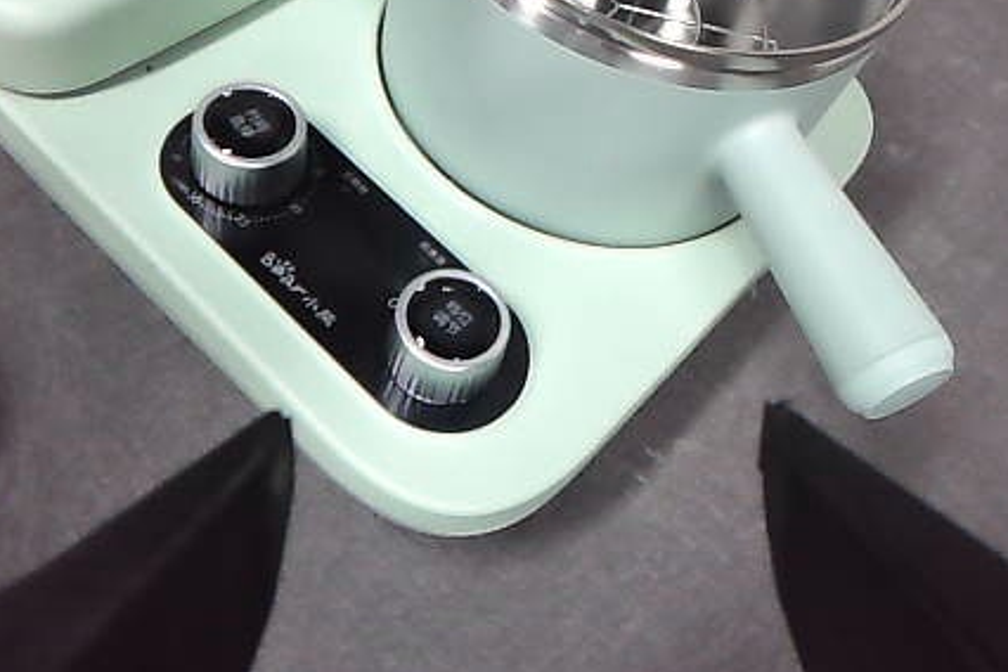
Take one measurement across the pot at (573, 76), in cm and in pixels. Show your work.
Physical size ≈ 15.0 cm
Edge pixels: (389, 90), (868, 56)
Size in pixels = √((868 − 389)² + (90 − 56)²) = 480 px
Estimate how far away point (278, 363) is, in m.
0.30
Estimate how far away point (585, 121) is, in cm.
29.9
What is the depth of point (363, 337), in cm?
30.5
